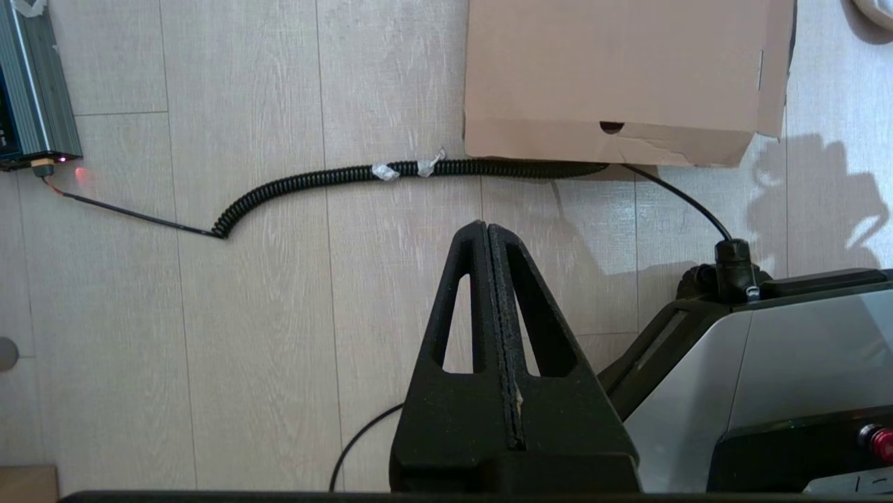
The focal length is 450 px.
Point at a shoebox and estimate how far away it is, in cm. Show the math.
Location: (614, 70)
Endpoints: (465, 83), (786, 83)
Span in pixels = 786 - 465 = 321 px
Real span: about 35.1 cm
Depth = focal length * real span / span in pixels = 450 * 35.1 / 321 = 49.2 cm
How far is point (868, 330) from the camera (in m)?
0.357
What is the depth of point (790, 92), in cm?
59.4
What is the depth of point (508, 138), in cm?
47.1
